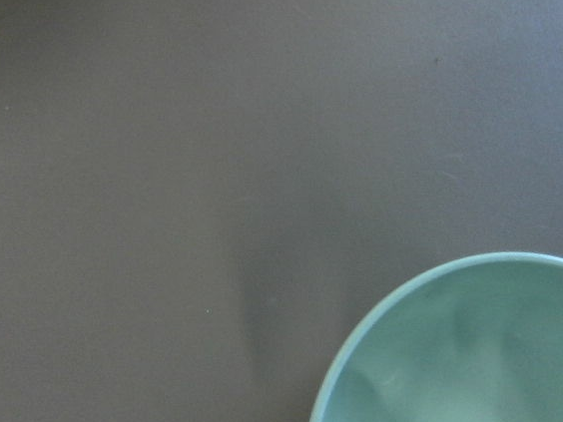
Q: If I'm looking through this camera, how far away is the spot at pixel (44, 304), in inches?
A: 7.3 in from the camera.
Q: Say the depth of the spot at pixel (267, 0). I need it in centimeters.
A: About 21.3 cm.
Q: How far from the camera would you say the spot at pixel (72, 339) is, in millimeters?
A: Looks like 184 mm.
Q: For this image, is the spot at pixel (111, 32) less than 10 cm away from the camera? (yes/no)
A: no
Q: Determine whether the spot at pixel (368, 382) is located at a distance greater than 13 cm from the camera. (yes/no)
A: yes
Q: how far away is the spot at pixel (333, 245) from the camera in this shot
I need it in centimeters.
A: It's about 19.6 cm away.
